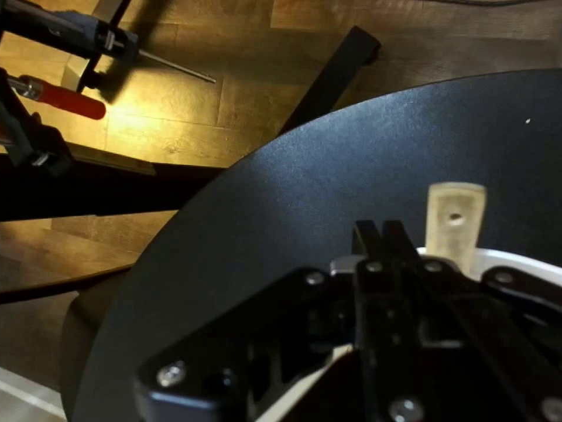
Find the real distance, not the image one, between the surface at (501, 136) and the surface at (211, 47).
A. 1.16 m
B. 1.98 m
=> A.
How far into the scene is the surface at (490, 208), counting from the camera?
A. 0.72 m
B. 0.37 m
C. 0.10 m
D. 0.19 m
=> B.
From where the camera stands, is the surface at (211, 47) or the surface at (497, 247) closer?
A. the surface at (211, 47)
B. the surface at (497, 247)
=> B.
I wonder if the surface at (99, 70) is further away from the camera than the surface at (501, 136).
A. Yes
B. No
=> A.
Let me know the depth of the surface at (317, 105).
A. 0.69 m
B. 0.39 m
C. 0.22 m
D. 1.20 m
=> D.
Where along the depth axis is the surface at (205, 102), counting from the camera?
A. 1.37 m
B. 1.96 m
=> A.
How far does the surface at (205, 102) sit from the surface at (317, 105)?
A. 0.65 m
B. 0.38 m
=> B.
